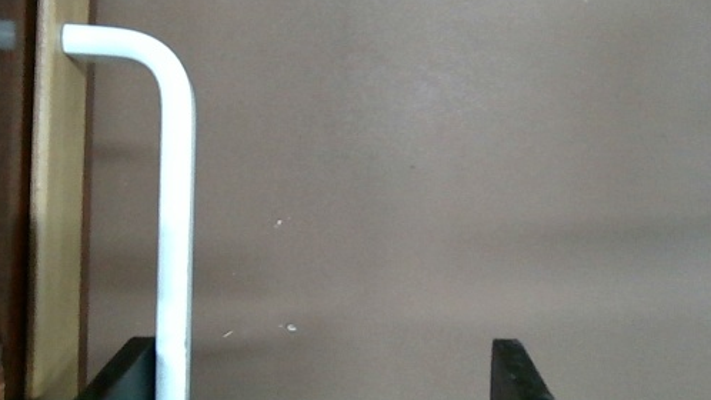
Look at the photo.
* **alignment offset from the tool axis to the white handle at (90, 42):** 5.8 centimeters left and 9.4 centimeters up
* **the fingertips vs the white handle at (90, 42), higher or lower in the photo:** lower
